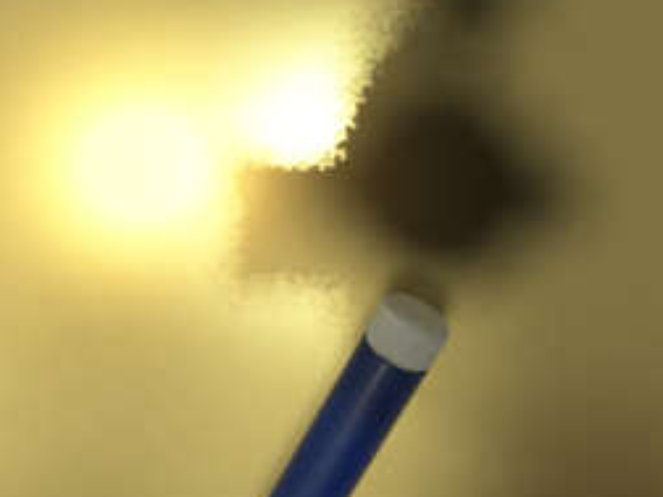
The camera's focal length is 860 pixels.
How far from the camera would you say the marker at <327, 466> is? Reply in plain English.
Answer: I'd estimate 165 mm.
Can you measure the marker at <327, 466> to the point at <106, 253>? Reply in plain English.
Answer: It comes to 59 mm.
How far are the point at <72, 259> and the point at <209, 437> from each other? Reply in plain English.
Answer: I'd say 45 mm.
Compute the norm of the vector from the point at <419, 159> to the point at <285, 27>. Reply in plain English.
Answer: Straight line: 33 mm.
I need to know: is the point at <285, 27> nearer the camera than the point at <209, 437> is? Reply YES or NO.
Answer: YES
